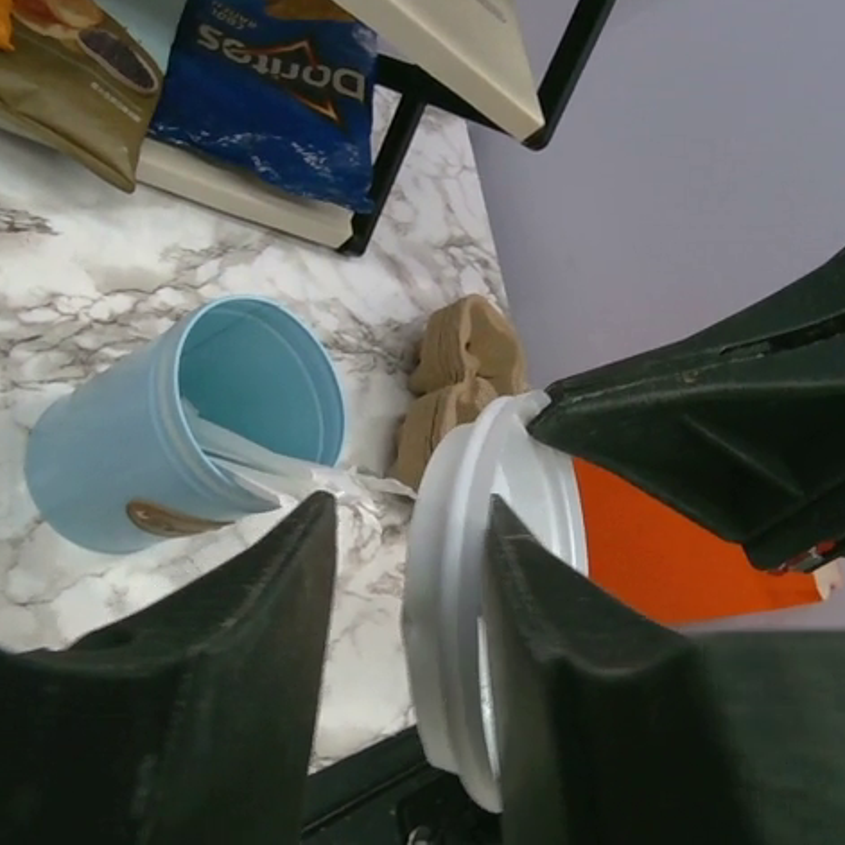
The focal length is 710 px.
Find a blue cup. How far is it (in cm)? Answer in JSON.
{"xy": [180, 433], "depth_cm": 30.5}
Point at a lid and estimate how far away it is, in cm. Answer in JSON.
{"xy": [458, 594], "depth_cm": 13.2}
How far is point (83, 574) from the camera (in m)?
0.41
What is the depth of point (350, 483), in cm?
30.5
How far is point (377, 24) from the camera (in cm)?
40.0
